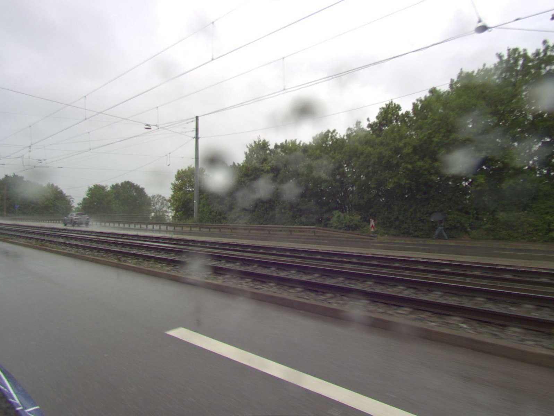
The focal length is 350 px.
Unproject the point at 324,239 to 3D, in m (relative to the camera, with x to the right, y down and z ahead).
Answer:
(3.19, 2.01, 23.14)

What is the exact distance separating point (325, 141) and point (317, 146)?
3.91ft

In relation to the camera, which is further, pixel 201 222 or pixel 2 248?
pixel 201 222

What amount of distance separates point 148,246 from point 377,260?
9350mm

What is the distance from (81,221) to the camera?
40466mm

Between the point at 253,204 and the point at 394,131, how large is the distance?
13.8m

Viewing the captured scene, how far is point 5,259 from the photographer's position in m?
11.2

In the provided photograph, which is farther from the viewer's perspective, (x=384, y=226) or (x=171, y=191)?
(x=171, y=191)

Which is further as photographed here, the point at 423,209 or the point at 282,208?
the point at 282,208

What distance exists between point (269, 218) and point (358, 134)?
10.4 m

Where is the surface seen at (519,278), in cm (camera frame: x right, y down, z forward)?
(469, 132, 666)

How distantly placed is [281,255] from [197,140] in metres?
30.8

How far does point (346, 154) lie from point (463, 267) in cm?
2017

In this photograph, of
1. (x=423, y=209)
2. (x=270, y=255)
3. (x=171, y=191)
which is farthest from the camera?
(x=171, y=191)

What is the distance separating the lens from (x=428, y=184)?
75.3ft

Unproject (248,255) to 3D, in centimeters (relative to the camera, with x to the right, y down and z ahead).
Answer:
(-88, 140, 1046)

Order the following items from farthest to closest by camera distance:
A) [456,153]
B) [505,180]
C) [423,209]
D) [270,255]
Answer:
[423,209] → [456,153] → [505,180] → [270,255]

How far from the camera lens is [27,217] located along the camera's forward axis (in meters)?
79.6

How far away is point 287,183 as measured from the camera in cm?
3080

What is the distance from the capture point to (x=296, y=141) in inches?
1271

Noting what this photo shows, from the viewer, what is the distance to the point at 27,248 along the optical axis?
569 inches

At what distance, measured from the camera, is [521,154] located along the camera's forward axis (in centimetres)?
2032

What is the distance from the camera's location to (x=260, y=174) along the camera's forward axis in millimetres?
33121
